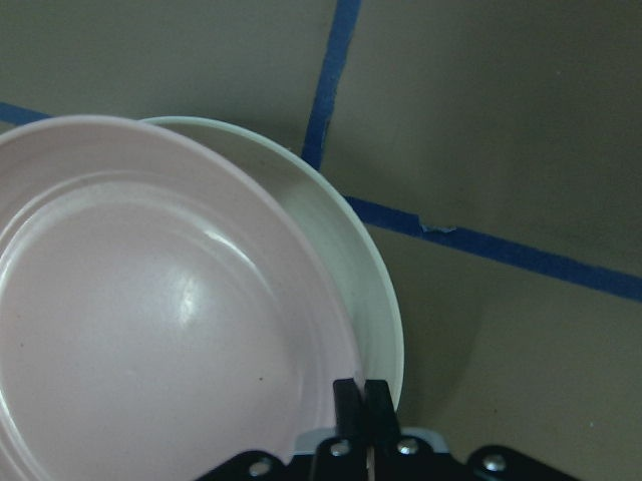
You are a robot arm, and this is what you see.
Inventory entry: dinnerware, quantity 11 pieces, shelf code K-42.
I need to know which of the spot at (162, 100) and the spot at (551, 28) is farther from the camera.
The spot at (162, 100).
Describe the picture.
A pale pink plate lies over a whitish plate on a grey-brown surface marked with strips of blue tape, with a black gripper at the bottom edge.
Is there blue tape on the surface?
Yes, there is.
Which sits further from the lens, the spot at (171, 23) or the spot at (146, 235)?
The spot at (171, 23).
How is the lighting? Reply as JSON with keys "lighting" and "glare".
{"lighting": "dim", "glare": "small highlights on the pink plate"}
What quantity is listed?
11 pieces
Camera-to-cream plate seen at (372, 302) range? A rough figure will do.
Approximately 20 centimetres.
